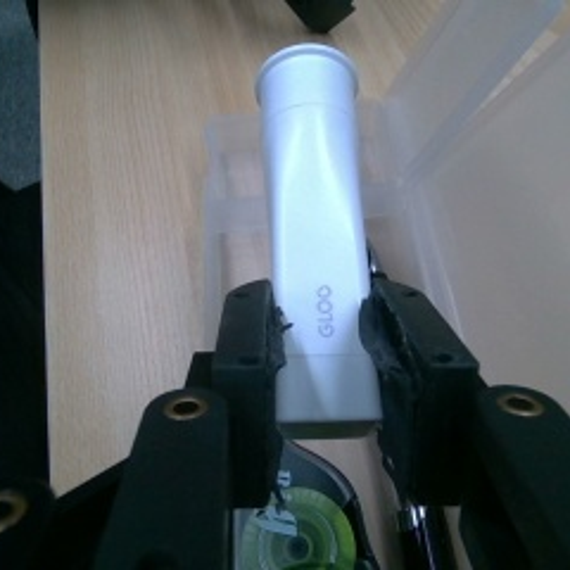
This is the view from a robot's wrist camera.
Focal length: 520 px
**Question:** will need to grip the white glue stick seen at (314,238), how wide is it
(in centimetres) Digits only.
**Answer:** 2.0

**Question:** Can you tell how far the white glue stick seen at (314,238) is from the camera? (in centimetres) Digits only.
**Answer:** 11.3

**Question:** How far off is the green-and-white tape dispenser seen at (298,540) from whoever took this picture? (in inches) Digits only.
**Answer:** 5.5

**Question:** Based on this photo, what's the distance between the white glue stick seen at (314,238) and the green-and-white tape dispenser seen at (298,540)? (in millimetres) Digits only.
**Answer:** 83

